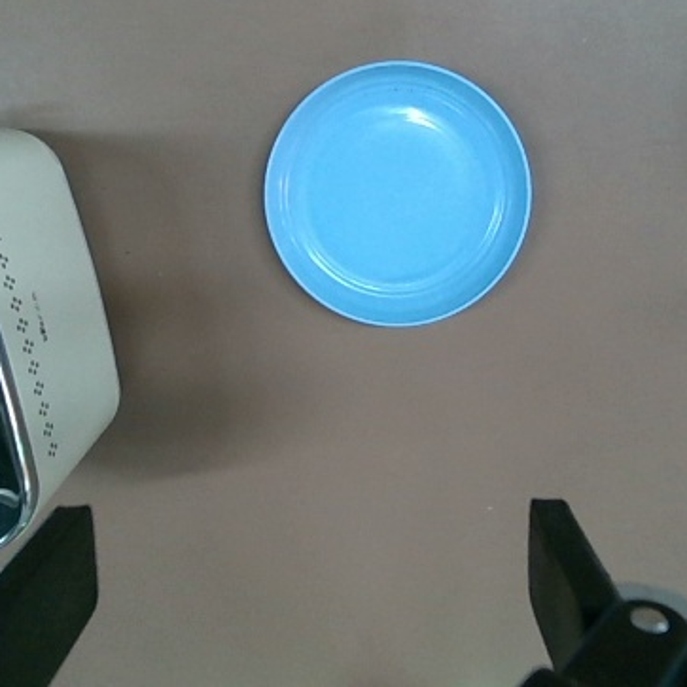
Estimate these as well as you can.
To narrow the gap to the blue plate at (398, 176), which vertical direction should the gripper move in the picture?
Up
If we want the gripper farther from the blue plate at (398, 176), do we nudge it right or left?
Left
